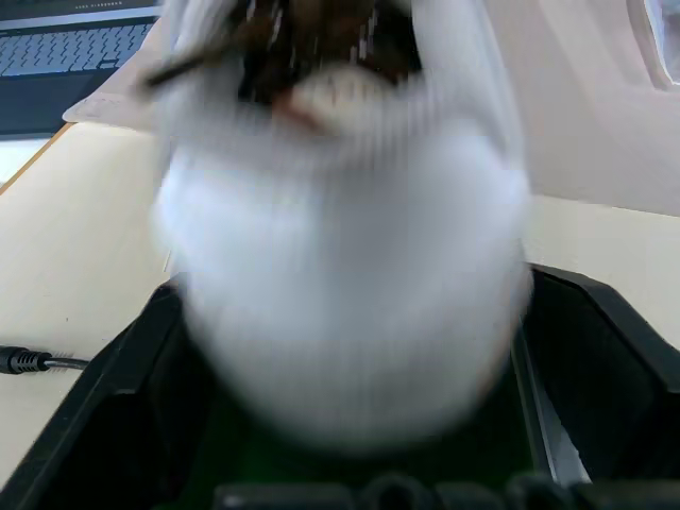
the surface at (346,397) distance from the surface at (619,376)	4.1 cm.
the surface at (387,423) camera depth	6.4 cm.
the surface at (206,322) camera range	6.5 cm.
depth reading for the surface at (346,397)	6.0 cm.
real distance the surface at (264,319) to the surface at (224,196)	1.8 cm.
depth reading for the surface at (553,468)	7.5 cm.
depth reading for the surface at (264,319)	6.0 cm.
